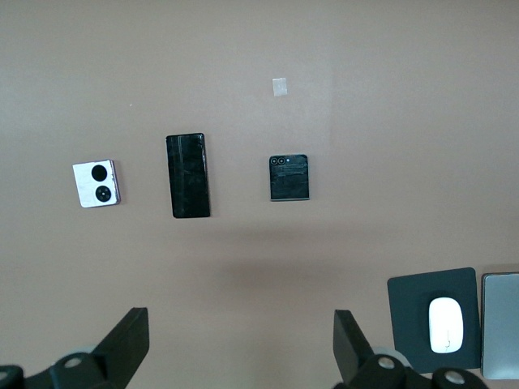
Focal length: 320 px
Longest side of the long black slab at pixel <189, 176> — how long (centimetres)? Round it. 15 cm or so.
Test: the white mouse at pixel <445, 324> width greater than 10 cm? No
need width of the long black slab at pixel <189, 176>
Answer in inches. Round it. Maybe 3 in.
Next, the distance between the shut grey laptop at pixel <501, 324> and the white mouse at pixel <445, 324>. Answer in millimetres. I'd say 107 mm.
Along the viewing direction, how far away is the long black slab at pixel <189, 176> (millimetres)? Roughly 589 mm.
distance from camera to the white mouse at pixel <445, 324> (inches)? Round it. The depth is 23 in.
